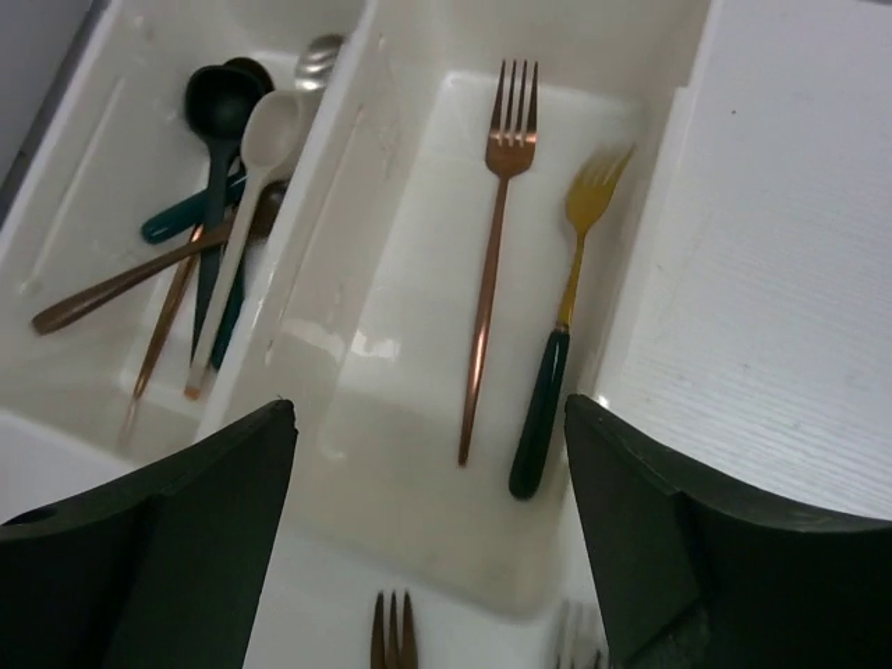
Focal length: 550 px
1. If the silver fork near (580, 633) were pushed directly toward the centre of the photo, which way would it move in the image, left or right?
left
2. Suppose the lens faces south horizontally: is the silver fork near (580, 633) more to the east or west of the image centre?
west
